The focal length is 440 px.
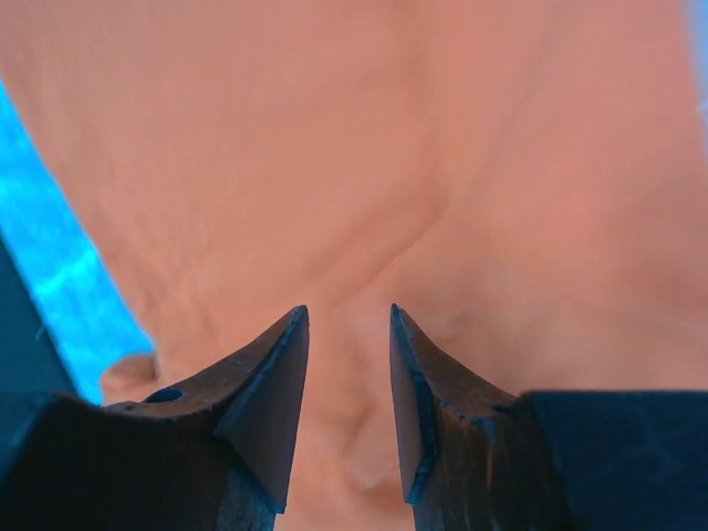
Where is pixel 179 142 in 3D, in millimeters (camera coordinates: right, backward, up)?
(-98, -231, 65)

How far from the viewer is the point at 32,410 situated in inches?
1.32

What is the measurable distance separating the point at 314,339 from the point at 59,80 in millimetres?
198

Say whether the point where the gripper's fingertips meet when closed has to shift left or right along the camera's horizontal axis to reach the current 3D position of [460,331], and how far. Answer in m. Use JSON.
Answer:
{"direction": "right", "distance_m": 0.058}

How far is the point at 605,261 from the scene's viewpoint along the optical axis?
0.21 metres

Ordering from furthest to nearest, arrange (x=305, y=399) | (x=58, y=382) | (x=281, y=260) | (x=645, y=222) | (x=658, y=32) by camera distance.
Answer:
(x=58, y=382), (x=305, y=399), (x=281, y=260), (x=645, y=222), (x=658, y=32)

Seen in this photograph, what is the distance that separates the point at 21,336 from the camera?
0.29 meters

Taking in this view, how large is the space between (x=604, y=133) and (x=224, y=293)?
210 millimetres

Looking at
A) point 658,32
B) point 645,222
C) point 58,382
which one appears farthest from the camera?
point 58,382

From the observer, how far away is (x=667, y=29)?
17.6 cm

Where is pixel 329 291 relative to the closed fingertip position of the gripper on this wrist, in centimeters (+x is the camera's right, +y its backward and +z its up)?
(-1.3, -9.2, 0.3)

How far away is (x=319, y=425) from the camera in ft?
0.89

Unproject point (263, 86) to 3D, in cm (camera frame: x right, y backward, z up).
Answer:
(-4.9, -21.5, 8.7)

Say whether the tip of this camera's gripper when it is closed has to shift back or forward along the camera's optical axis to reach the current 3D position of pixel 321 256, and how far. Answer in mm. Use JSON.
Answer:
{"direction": "forward", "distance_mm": 85}

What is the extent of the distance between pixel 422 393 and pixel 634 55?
0.597 ft

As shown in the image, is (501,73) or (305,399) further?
(305,399)

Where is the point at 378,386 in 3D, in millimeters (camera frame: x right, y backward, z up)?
(10, -255, -72)

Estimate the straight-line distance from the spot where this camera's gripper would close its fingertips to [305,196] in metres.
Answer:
0.10

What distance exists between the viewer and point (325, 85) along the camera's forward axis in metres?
0.21

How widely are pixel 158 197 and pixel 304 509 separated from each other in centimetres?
22.5

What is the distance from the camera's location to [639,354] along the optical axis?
0.22 meters

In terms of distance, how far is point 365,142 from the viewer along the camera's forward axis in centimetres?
21.3

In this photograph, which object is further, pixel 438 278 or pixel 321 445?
pixel 321 445

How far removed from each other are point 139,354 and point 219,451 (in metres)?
0.25

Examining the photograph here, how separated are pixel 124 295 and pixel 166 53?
141mm

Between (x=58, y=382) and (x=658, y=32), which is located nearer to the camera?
(x=658, y=32)

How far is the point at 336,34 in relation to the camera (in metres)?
0.20
